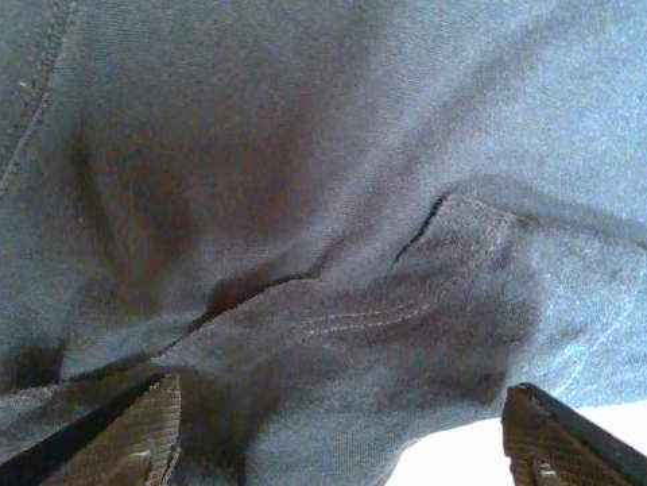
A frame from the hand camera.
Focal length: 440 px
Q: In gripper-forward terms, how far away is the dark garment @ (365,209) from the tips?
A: 0.040 m in the pointing direction.
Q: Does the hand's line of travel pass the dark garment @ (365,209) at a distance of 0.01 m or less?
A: nope
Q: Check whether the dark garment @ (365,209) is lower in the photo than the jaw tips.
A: Nope.
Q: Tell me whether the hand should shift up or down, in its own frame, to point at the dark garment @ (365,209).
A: Move up.
